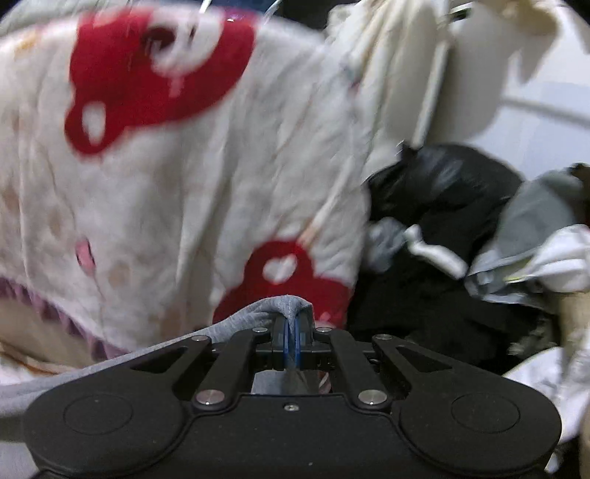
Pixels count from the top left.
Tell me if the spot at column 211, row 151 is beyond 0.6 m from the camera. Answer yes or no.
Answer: no
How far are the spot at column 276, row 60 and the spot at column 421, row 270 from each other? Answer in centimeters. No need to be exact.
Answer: Approximately 33 cm.
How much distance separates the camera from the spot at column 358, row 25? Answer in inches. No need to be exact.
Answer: About 25 in from the camera.
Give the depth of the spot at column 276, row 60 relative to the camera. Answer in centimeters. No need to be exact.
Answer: 23 cm.
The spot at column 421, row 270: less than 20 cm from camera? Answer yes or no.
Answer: no
